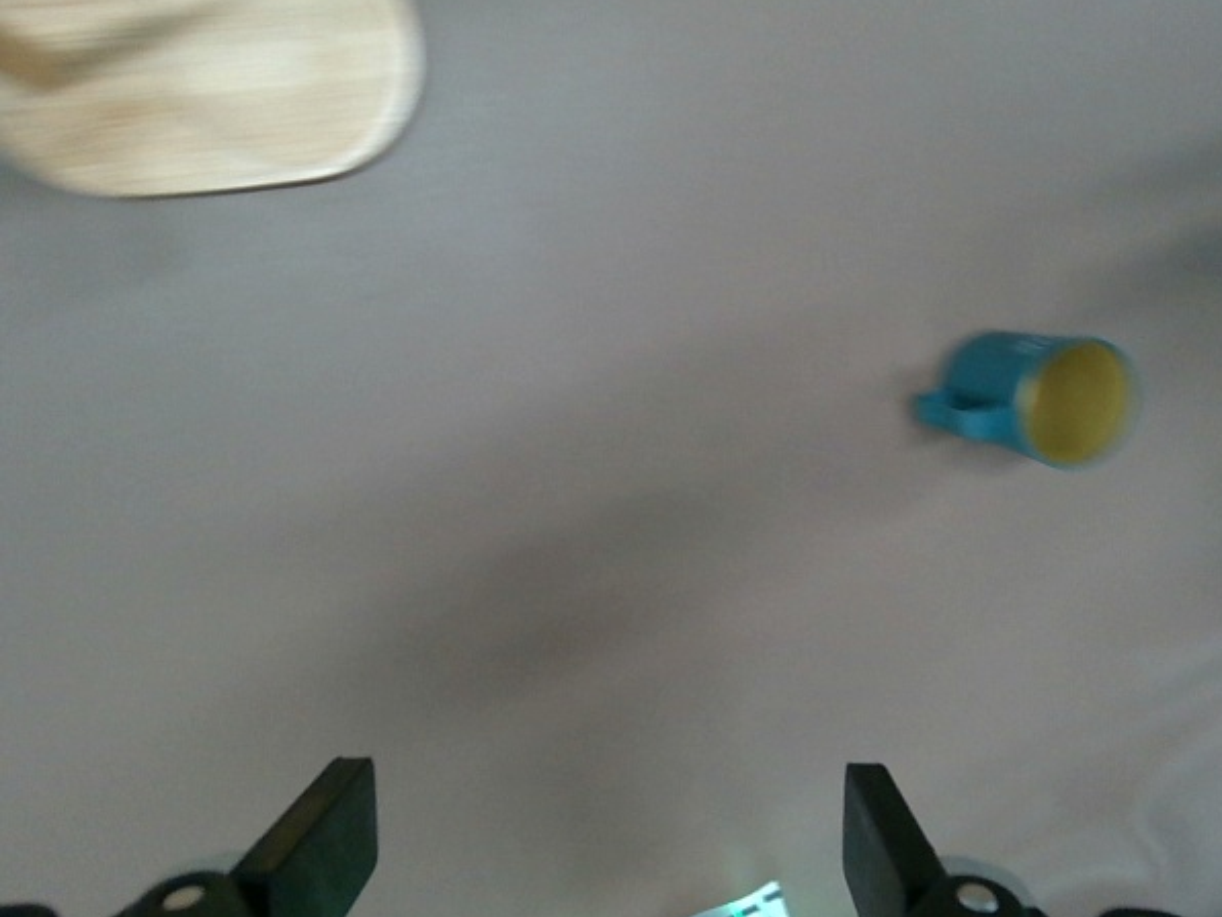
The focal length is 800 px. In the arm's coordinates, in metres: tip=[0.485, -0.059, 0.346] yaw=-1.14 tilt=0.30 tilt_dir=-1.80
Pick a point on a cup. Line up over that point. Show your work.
Cup: pixel (1024, 396)
Spot straight below the gripper: (511, 435)
Offset right in the picture: about 0.289 m
Offset up in the picture: about 0.021 m
Picture right, in the arm's axes = (cos(yaw), sin(yaw)) = (cos(-1.14), sin(-1.14)) = (0.418, -0.909)
Picture up, in the arm's axes = (-sin(yaw), cos(yaw)) = (0.909, 0.418)
Move = offset right * picture right + offset up * picture up = 0.289 * (0.418, -0.909) + 0.021 * (0.909, 0.418) = (0.140, -0.254) m
New position = tip + move = (0.485, -0.059) + (0.140, -0.254) = (0.625, -0.313) m
Distance to move = sqrt(0.140^2 + (-0.254)^2) = 0.290 m
Lined up to begin with (within 0.02 m)? 0.290 >= 0.02, so no
